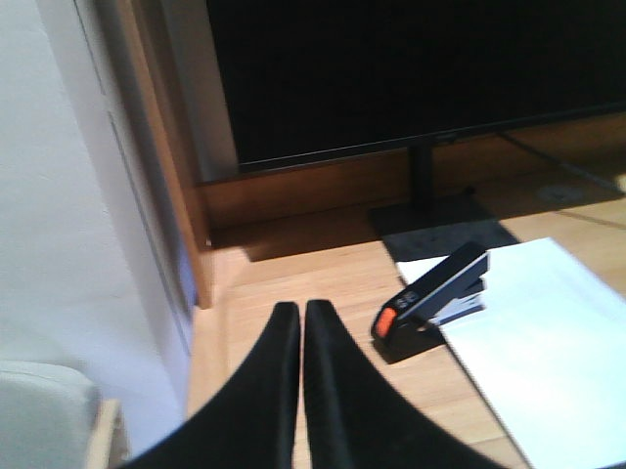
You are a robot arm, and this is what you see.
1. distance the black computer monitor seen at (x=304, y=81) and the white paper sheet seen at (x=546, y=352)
0.383 m or so.
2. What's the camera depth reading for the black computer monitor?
Depth: 0.563 m.
